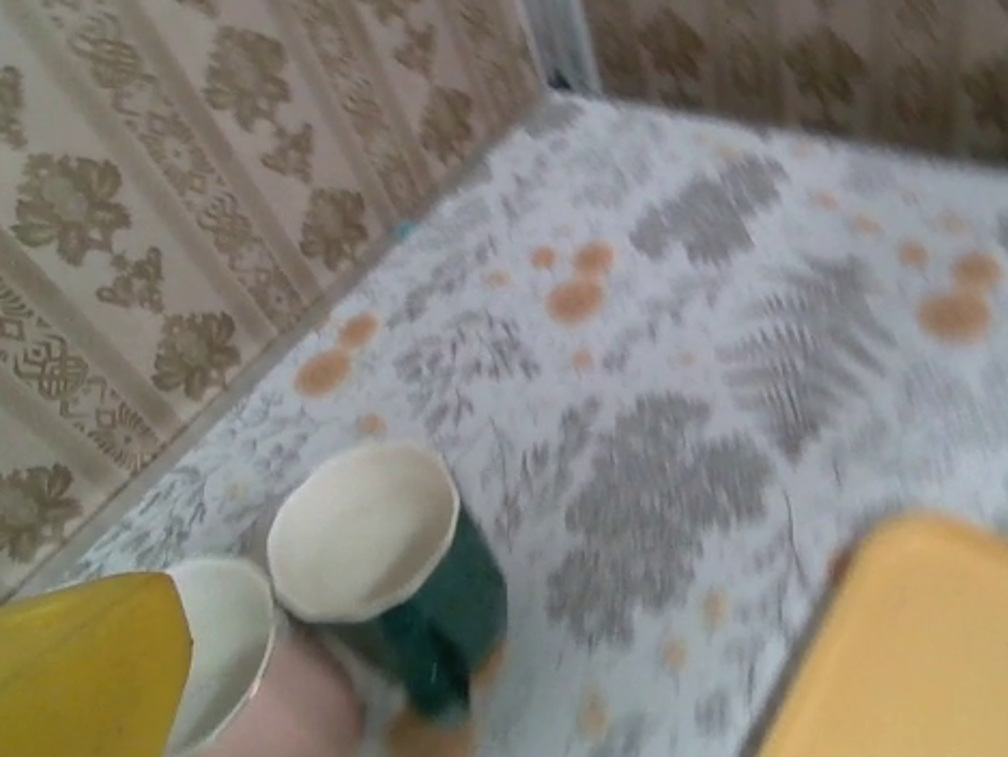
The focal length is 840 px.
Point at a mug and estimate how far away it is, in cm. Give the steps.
Location: (377, 555)
Edges: (302, 485), (499, 641)
Size in pixels = sqrt((499 - 302)**2 + (641 - 485)**2) = 251 px
True size ~ 11.7 cm
Depth = focal length * true size / size in pixels = 840 * 11.7 / 251 = 39.2 cm
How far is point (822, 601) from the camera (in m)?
0.395
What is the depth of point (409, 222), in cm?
68.7
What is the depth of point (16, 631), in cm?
7.6
